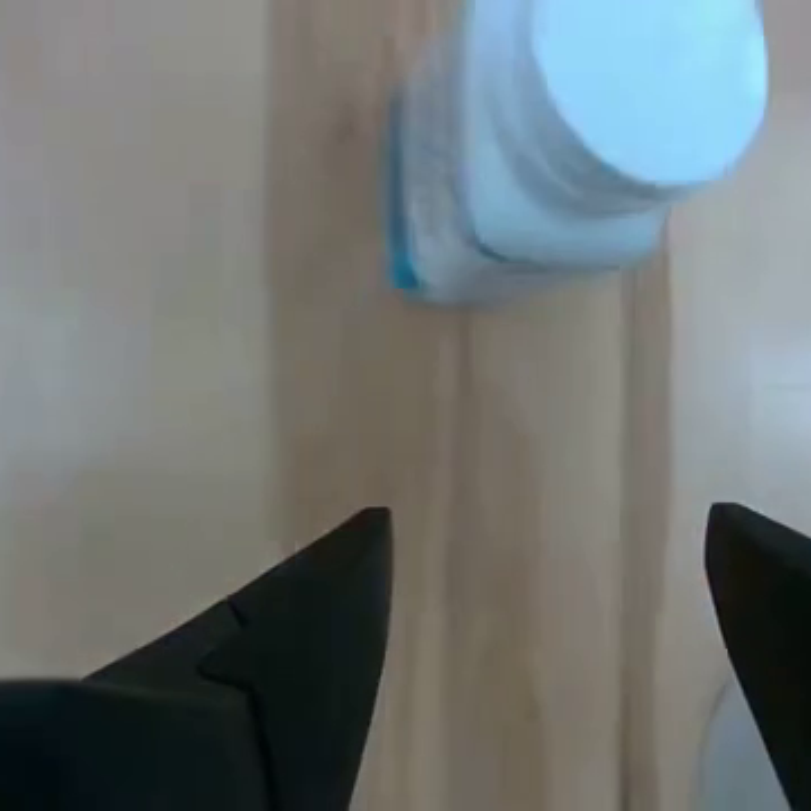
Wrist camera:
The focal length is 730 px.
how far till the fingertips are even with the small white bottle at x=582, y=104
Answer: roughly 0.008 m
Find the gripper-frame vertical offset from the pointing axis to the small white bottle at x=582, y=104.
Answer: up: 0.061 m
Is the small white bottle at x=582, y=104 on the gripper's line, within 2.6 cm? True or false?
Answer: false
